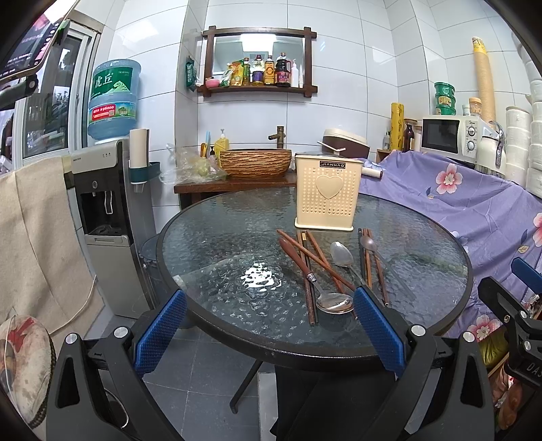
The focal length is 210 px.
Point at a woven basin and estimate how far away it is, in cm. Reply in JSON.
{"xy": [254, 163], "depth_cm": 93.0}
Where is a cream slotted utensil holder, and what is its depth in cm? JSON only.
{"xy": [328, 181], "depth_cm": 40.8}
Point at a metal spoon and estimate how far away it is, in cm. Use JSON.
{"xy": [330, 302], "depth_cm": 22.1}
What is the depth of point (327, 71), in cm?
110.3
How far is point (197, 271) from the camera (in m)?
0.302
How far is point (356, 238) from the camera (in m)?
0.413
